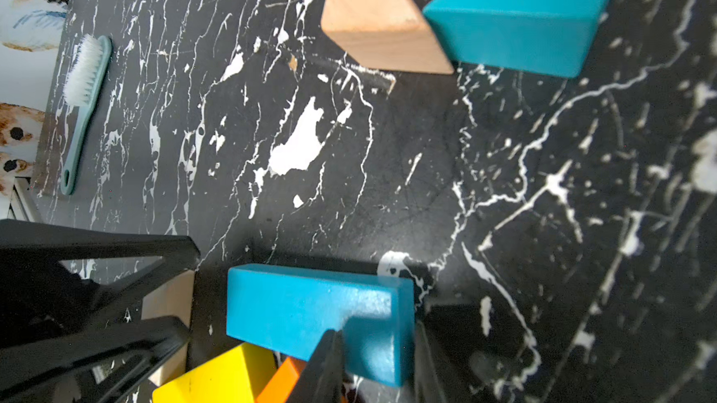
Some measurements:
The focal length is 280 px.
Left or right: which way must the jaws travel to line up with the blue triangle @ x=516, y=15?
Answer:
right
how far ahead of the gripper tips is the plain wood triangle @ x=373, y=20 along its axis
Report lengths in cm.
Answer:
3.4 cm
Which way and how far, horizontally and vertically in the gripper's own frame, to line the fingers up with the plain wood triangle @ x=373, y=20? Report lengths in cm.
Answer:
left: 0.3 cm / up: 9.2 cm
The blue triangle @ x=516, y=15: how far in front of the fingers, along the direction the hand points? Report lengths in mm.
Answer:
12 mm
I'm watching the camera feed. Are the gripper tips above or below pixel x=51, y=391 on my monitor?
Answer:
above
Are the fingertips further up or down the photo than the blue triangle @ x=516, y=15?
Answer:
down
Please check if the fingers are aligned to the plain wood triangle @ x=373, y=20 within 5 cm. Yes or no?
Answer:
no
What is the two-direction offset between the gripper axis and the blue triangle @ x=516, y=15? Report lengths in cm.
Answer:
right: 3.1 cm / up: 9.2 cm
